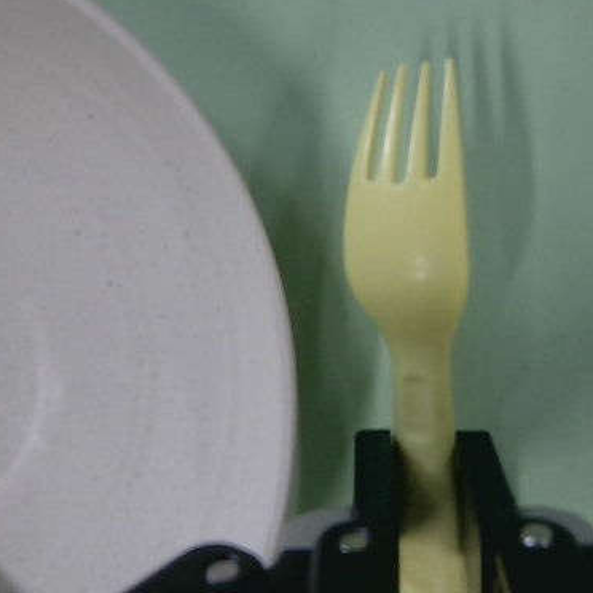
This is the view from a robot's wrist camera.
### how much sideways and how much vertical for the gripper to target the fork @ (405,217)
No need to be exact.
4 millimeters left and 57 millimeters up should do it.

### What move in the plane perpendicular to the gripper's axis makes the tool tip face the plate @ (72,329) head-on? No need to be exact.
Go 84 millimeters left and 27 millimeters up.

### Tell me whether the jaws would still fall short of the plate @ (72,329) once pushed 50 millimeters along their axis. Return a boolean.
False

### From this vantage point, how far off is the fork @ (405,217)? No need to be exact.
Estimated at 153 millimeters.

